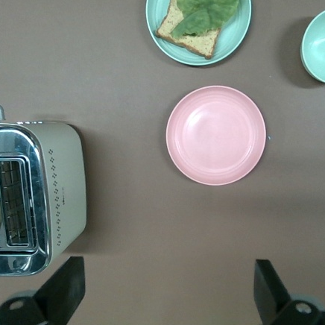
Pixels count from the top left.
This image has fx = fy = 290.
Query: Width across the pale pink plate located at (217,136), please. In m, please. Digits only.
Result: 0.205
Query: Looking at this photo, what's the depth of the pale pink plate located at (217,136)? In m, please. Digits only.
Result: 0.600
